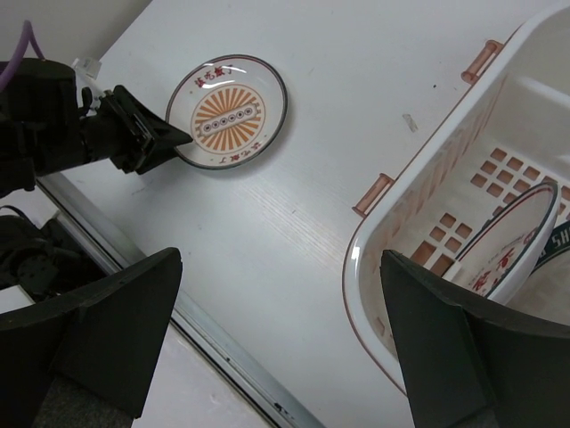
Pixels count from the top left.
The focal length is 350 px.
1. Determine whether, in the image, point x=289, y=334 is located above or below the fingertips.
In the image, point x=289, y=334 is below the fingertips.
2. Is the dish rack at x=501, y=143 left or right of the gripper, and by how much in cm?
27.2 centimetres to the right, more or less.
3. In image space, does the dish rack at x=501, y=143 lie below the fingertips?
No.
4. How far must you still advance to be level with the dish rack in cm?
Roughly 27.3 centimetres.
